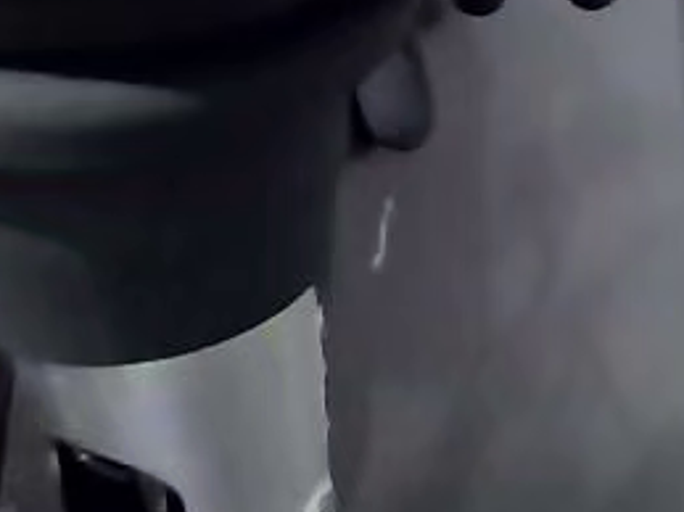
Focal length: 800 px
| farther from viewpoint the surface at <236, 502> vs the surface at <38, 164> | the surface at <236, 502> |
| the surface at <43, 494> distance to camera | 3.5 inches |
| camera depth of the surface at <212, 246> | 2.2 inches |
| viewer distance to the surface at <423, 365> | 8.1 inches |
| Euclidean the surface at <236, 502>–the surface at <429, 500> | 5.4 inches |
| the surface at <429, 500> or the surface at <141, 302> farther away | the surface at <429, 500> |
